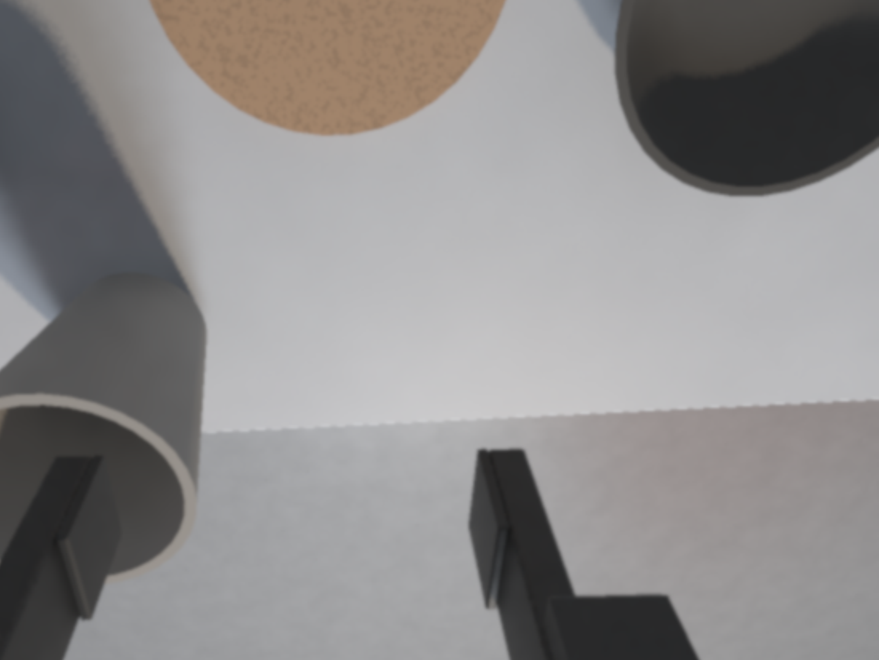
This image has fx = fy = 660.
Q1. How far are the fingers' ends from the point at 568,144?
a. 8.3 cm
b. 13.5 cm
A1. b

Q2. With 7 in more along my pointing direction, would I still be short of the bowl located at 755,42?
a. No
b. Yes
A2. a

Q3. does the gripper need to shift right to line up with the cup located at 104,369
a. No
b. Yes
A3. a

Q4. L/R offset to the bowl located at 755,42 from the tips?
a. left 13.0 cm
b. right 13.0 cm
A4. b

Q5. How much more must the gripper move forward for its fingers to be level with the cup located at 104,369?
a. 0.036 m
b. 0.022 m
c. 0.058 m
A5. a

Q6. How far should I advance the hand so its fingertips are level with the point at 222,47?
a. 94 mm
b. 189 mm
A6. a

